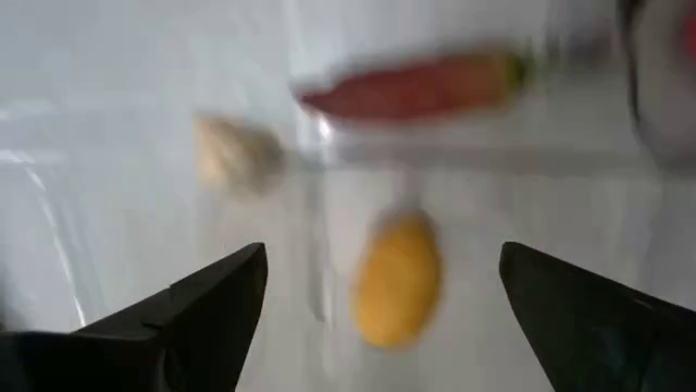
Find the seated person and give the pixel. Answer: I don't see the seated person anywhere in the frame.
Do you have the yellow lemon in sight? Answer yes or no. Answer: yes
